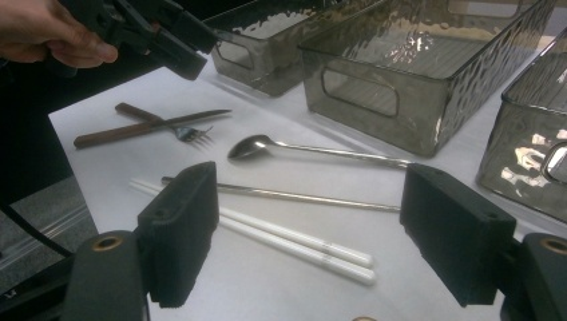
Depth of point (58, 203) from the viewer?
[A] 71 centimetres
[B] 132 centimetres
[B]
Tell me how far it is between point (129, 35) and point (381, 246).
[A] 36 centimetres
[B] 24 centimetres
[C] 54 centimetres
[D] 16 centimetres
[B]
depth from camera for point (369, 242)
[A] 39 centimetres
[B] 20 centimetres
[B]
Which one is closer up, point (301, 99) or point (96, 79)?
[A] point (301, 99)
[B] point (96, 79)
[A]
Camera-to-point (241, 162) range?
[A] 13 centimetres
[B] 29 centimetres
[B]
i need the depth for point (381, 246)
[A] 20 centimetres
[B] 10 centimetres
[A]
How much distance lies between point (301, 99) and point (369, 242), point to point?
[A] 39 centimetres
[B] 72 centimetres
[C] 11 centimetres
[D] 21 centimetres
[D]
